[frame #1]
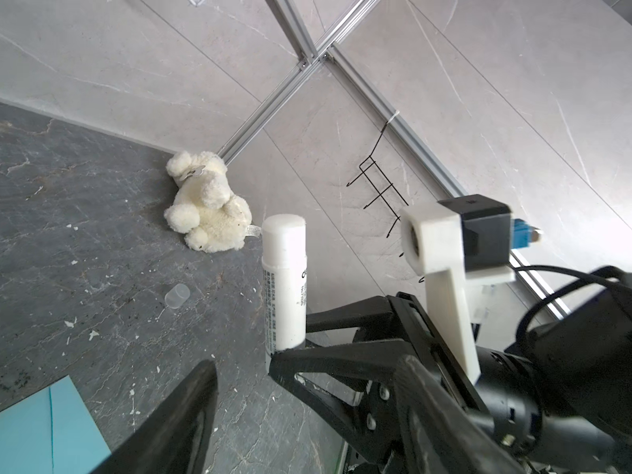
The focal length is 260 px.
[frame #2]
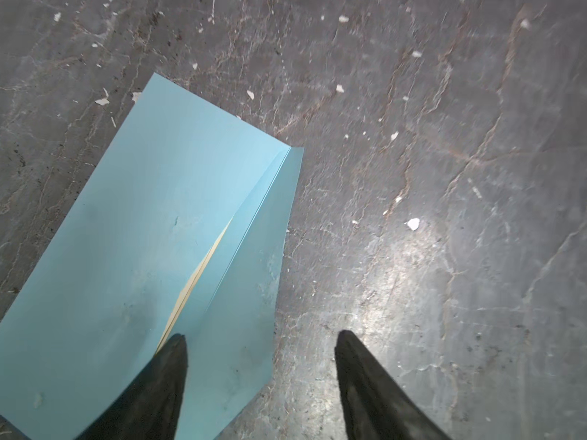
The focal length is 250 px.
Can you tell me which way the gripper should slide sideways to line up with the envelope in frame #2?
Left.
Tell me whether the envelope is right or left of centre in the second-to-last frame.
Left.
